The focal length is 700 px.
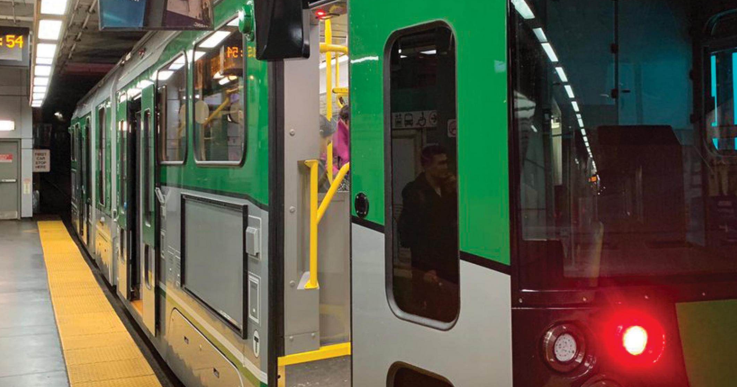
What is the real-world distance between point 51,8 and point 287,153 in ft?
19.4

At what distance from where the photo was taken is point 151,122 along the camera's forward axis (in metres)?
5.72

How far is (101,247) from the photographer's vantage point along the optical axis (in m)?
10.2

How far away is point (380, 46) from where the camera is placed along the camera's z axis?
7.61 feet

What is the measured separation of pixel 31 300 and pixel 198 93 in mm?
5792

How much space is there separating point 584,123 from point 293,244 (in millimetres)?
1581

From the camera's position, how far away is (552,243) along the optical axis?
74.3 inches

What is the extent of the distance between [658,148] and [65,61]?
1444 cm

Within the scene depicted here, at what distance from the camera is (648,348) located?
1.87m

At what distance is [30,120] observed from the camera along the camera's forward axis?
70.0 feet

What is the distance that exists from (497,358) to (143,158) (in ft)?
16.0

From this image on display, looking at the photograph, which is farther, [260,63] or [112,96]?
[112,96]

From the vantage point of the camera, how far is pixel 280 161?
10.2ft

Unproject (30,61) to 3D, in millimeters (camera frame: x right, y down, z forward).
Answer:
(-5832, -2285, 12027)

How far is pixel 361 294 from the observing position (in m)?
2.41

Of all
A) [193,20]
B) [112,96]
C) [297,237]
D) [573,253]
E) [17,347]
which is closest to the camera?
[573,253]

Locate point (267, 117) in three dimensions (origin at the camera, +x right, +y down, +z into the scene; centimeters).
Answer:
(-46, -34, 314)

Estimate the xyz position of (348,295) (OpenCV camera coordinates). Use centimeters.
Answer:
(-10, 52, 358)

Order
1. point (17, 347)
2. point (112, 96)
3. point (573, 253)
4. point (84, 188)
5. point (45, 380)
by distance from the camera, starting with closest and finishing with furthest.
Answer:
1. point (573, 253)
2. point (45, 380)
3. point (17, 347)
4. point (112, 96)
5. point (84, 188)

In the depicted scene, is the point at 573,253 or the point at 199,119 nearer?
the point at 573,253

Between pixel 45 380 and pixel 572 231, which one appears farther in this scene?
pixel 45 380

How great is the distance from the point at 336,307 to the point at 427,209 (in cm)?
150

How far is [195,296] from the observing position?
441cm
